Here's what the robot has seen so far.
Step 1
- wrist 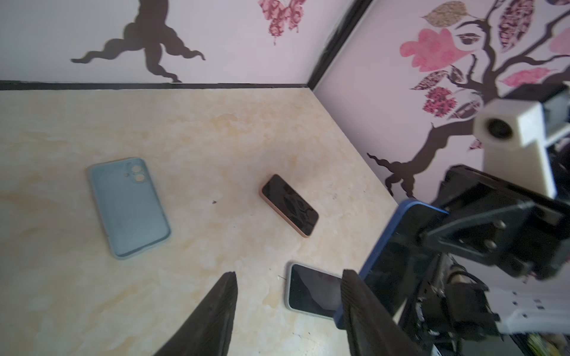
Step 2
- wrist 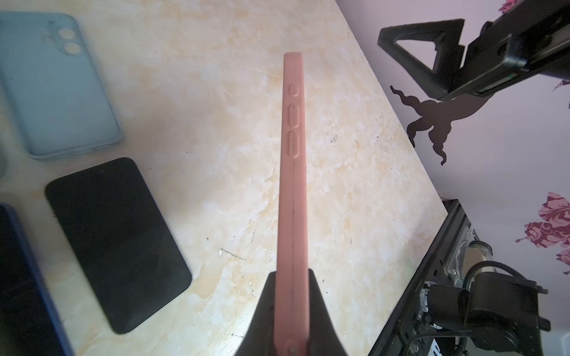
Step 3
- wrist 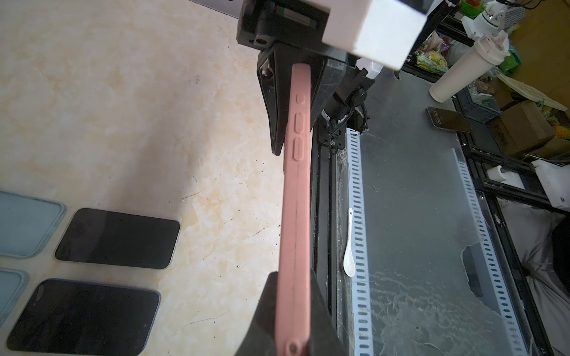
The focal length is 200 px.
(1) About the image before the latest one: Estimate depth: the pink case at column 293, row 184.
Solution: 76 mm
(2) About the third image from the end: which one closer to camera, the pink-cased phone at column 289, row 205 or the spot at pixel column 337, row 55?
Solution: the pink-cased phone at column 289, row 205
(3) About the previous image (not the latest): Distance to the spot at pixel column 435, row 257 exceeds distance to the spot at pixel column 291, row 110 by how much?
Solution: 334 mm
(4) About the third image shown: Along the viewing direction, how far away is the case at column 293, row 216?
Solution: 70 mm
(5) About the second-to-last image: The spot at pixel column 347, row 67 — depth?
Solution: 482 mm
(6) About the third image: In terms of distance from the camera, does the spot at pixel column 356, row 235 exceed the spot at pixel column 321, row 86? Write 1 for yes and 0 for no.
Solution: 1
